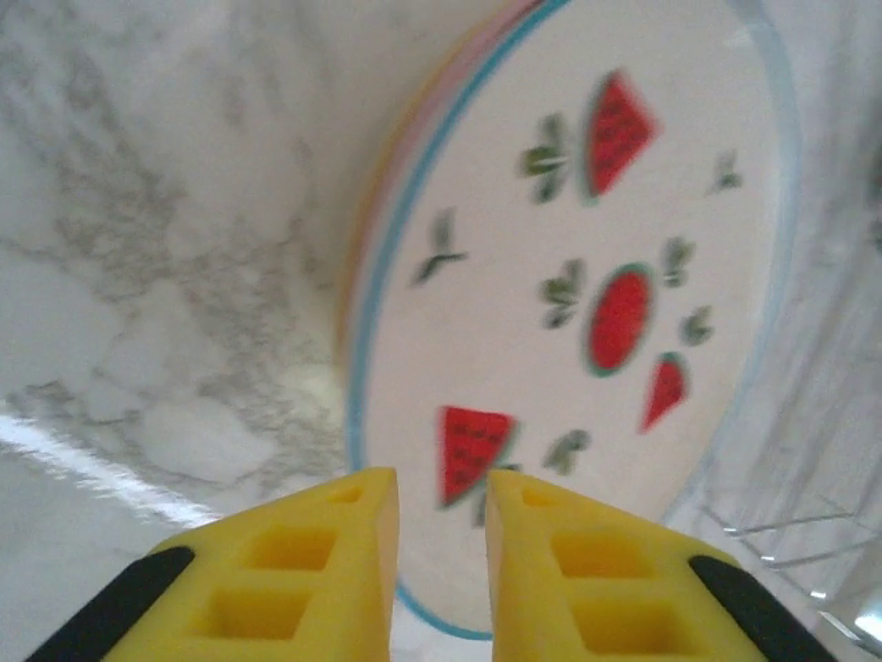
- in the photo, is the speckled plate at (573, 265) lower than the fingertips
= no
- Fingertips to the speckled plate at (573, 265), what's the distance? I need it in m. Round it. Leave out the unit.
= 0.09
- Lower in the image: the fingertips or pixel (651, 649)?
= pixel (651, 649)
